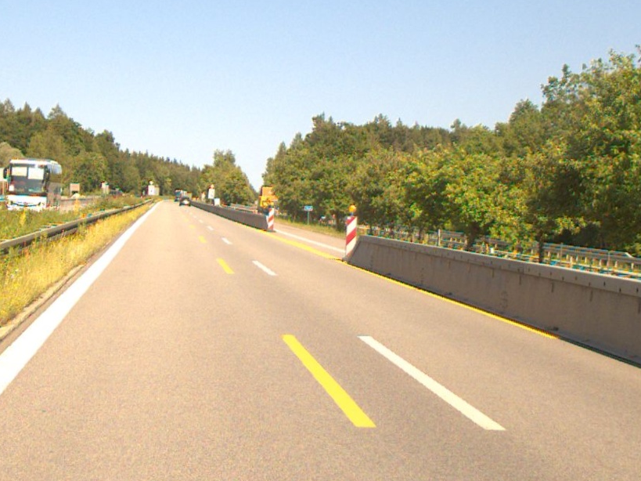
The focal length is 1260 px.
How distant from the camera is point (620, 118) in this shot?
3195 centimetres

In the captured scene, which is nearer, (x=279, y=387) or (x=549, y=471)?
(x=549, y=471)

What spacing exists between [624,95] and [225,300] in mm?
15467

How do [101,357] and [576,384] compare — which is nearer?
[576,384]

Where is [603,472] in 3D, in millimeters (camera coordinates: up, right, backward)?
(-1302, 1657, -7696)

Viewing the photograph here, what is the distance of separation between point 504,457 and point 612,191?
23.4m

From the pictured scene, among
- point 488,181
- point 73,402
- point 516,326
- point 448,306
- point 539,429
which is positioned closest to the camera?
point 539,429

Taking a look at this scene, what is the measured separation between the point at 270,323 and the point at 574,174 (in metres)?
18.4

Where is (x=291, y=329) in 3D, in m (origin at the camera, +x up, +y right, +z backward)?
(-1.04, -0.36, -15.57)

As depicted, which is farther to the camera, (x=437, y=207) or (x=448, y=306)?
(x=437, y=207)

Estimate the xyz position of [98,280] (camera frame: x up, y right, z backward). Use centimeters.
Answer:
(-71, -414, -2334)

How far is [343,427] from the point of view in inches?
352

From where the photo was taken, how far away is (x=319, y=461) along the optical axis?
7730 millimetres

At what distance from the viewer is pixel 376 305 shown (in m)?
19.7

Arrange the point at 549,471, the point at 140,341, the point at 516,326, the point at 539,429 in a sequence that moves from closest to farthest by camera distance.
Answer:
the point at 549,471 < the point at 539,429 < the point at 140,341 < the point at 516,326

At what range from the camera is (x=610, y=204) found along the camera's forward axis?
30.9m

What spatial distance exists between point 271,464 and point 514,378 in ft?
14.9

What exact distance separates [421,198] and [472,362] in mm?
40377

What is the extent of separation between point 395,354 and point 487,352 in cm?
114

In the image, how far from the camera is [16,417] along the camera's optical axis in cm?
891

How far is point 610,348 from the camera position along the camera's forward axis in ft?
45.7

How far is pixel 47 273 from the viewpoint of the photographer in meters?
20.0

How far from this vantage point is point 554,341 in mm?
14872
